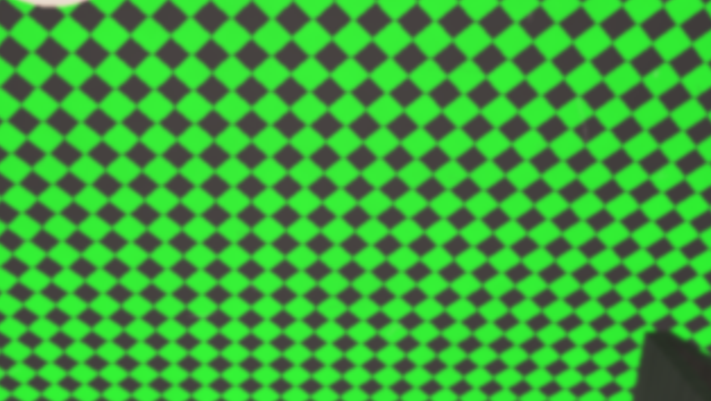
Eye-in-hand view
- deeper object, the spot at pixel column 168, row 300 vs the spot at pixel column 377, row 41: spot at pixel column 168, row 300
- distance from camera to the spot at pixel column 218, row 186 (millimeters): 374
- the spot at pixel column 336, row 350 camera depth (millimeters): 433
- Euclidean distance the spot at pixel column 168, row 300 to the spot at pixel column 377, row 41 (millimeters): 152
- camera range to the spot at pixel column 358, row 152 (millimeters): 370
- distance from the spot at pixel column 358, row 152 to the spot at pixel column 218, row 186 (millimeters): 59
